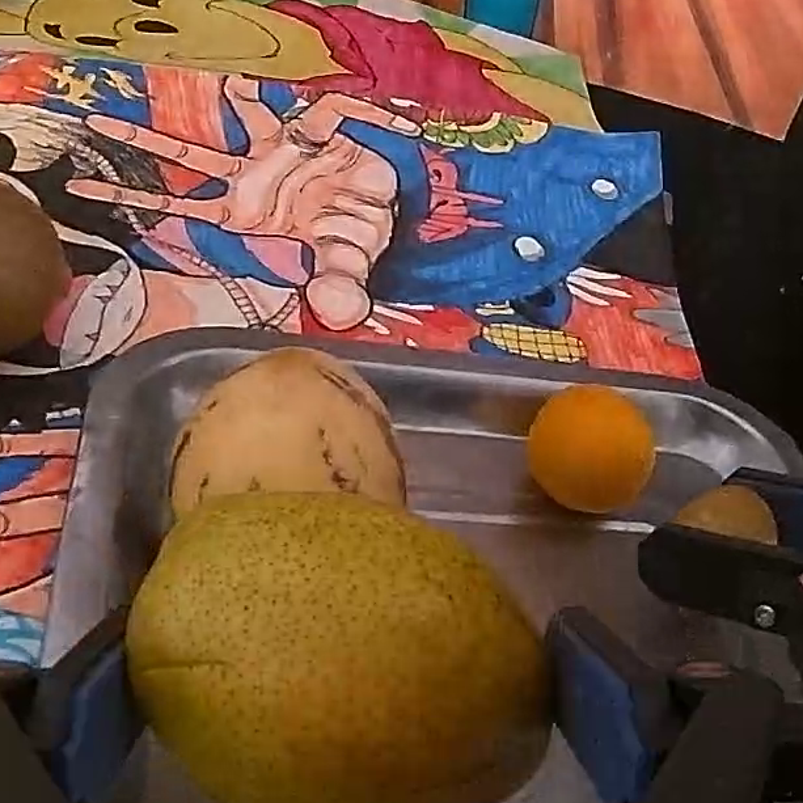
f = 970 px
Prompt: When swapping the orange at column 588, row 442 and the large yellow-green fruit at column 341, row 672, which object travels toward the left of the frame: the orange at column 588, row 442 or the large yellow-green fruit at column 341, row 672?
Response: the orange

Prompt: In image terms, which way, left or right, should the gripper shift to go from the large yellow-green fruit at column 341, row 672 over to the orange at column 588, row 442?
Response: right

